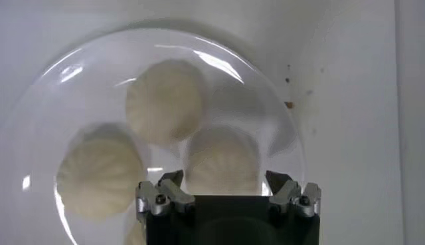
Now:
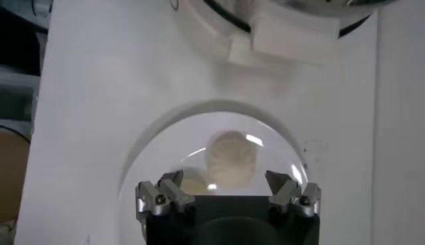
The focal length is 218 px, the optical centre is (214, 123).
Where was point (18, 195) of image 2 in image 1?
out of view
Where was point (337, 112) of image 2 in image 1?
[331, 18]
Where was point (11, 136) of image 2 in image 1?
out of view
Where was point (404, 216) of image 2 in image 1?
out of view
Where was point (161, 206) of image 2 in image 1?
on the gripper
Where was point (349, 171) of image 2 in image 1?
[359, 105]
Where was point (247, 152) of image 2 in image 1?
[191, 91]
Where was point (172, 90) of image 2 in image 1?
[67, 13]
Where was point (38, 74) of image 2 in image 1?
out of view
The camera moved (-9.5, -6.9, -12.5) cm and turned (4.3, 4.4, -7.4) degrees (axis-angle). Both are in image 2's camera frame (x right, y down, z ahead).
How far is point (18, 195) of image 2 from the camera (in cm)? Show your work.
Match in image 1: out of view, so can't triangulate
Depth ≈ 75.0 cm
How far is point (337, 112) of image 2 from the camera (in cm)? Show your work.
Match in image 1: (331, 18)
Lens distortion: small
Corrected for the turn = (331, 18) rotated by (-4.3, -4.4, 7.4) degrees = (318, 55)
Shift in y = 55 − 112 = -57 px
Pixels from centre = 55 − 123 = -68 px
Depth = (focal length × move down − pixels from centre × move ahead) ÷ shift = (218 × (-6.9) − (-68) × (-12.5)) ÷ (-57) = (-1504.2 − 850) ÷ (-57) = -2354.2 ÷ (-57) = 41.3 cm
